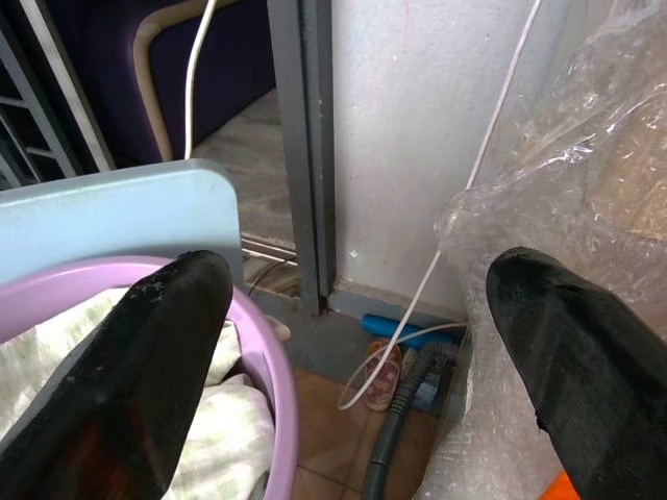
Prompt: what's the real distance the point at (83, 352) to the point at (339, 219)
Give it in inches. Answer in JSON.
Response: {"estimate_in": 33.2}

Prompt: Need depth of the point at (34, 147) from the camera. Give it in inches. Answer in JSON.
Response: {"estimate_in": 43.4}

Prompt: how far between the point at (285, 453) and the point at (58, 115)
Give it in inches. Answer in JSON.
Response: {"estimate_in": 46.0}

Prompt: what is the distance from camera to the point at (58, 115) minus the distance to the point at (339, 219)
Give it in inches. Answer in JSON.
Response: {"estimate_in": 6.8}

Prompt: What distance is the point at (608, 386) from the camera at? Give it in inches. Answer in JSON.
Response: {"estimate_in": 2.5}

Prompt: The point at (608, 386) and the point at (273, 263): distance? Give it in inches. Answer in JSON.
Response: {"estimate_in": 44.0}

